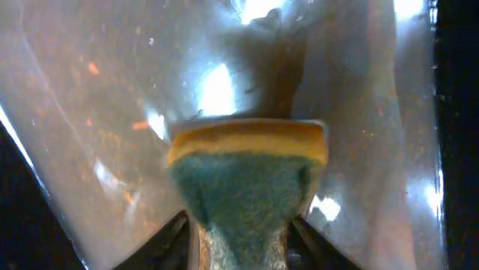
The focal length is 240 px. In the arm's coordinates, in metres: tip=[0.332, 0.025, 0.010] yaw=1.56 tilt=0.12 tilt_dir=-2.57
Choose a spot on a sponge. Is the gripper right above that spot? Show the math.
Sponge: at (247, 180)
Going straight down, the gripper lands at: (236, 223)
Offset right in the picture ≈ 0.004 m
Offset up in the picture ≈ 0.024 m
Picture right, in the arm's axes = (cos(yaw), sin(yaw)) = (cos(1.56), sin(1.56)) = (0.011, 1.000)
Picture up, in the arm's axes = (-sin(yaw), cos(yaw)) = (-1.000, 0.011)
Move = offset right × picture right + offset up × picture up = 0.004 × (0.011, 1.000) + 0.024 × (-1.000, 0.011) = (-0.024, 0.004) m
New position = tip + move = (0.332, 0.025) + (-0.024, 0.004) = (0.308, 0.029) m
Distance to move = √((-0.024)² + 0.004²) = 0.024 m
Lined up (within 0.02 m)? 0.024 ≥ 0.02, so no
